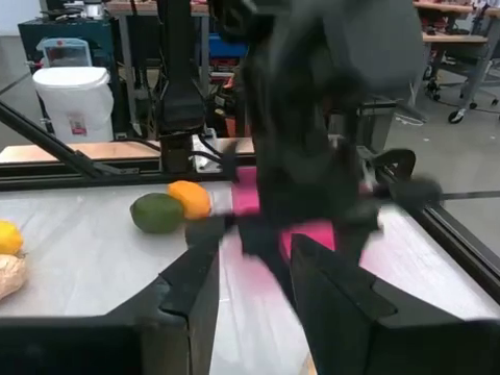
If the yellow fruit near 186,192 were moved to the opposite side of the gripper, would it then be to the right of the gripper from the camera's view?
yes
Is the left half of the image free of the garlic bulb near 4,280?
no
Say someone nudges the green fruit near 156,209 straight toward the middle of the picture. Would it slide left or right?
right
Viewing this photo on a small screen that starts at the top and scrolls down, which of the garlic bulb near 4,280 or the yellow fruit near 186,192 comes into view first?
the yellow fruit
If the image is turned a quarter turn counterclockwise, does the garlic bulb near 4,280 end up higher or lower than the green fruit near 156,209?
lower
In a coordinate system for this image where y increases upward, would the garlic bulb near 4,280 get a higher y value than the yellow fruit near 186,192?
no
